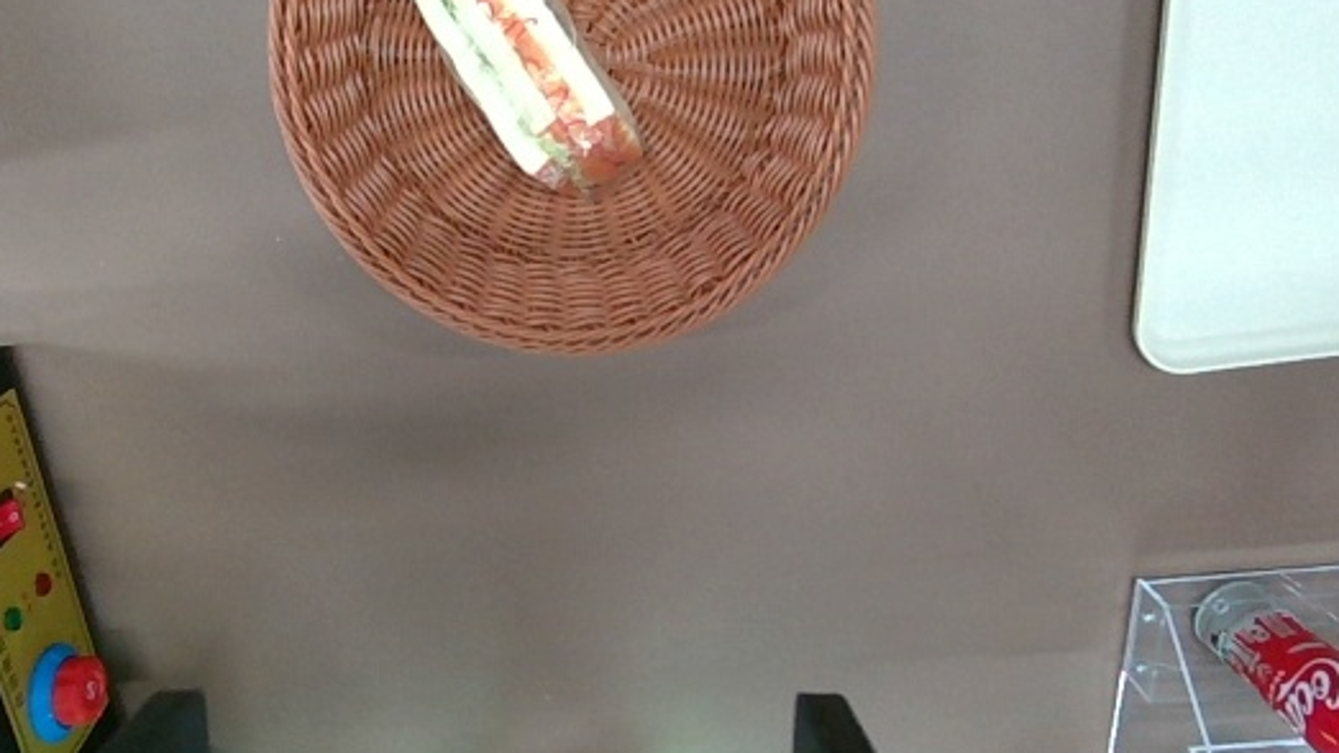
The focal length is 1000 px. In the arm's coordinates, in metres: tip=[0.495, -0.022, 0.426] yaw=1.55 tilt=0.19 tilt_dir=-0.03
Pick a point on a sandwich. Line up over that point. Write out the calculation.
Sandwich: at (521, 49)
Where the gripper would land: (557, 224)
Gap right in the picture ≈ -0.013 m
Gap up in the picture ≈ 0.094 m
Picture right, in the arm's axes = (cos(yaw), sin(yaw)) = (cos(1.55), sin(1.55)) = (0.021, 1.000)
Picture up, in the arm's axes = (-sin(yaw), cos(yaw)) = (-1.000, 0.021)
Move = gap right × picture right + gap up × picture up = -0.013 × (0.021, 1.000) + 0.094 × (-1.000, 0.021) = (-0.094, -0.011) m
New position = tip + move = (0.495, -0.022) + (-0.094, -0.011) = (0.401, -0.033) m
Length of the move = √((-0.094)² + (-0.011)²) = 0.095 m
Lined up before the move (within 0.02 m)? 0.095 ≥ 0.02, so no
